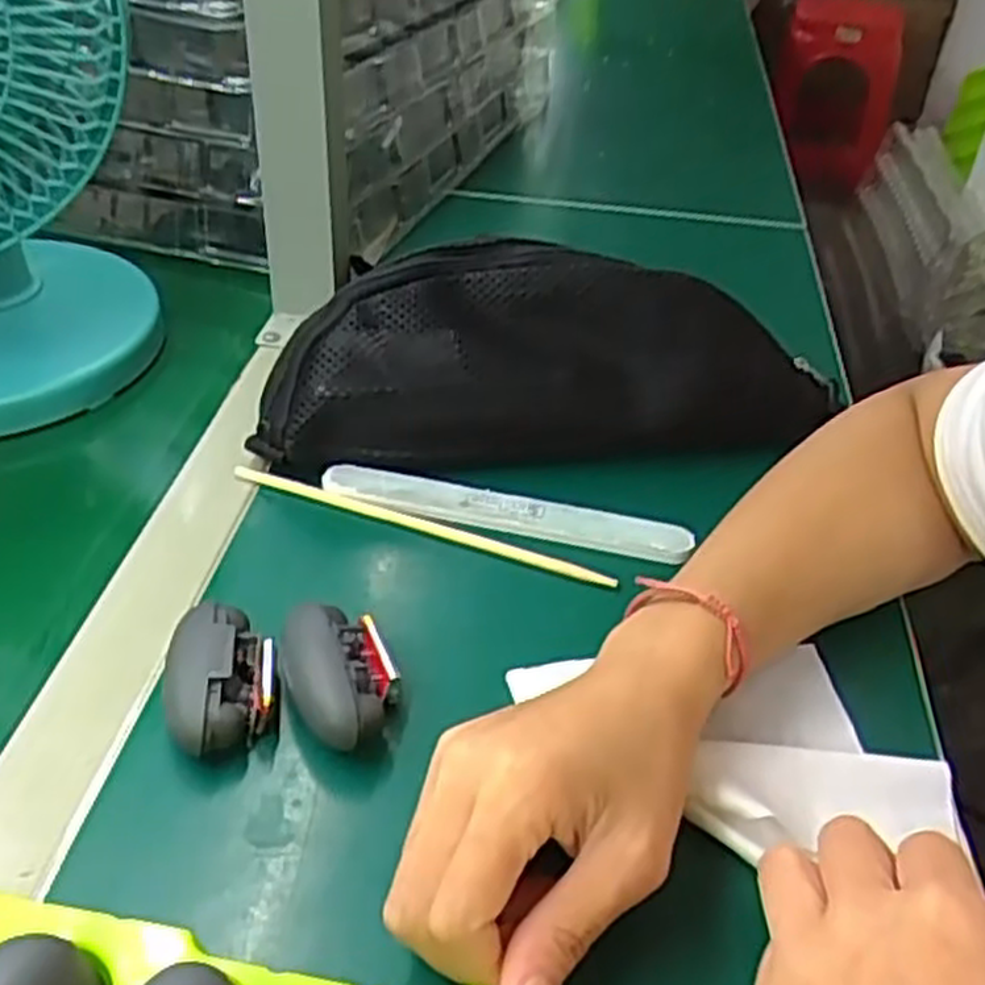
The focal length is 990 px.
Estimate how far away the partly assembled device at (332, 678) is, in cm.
37.2
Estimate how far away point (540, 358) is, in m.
0.47
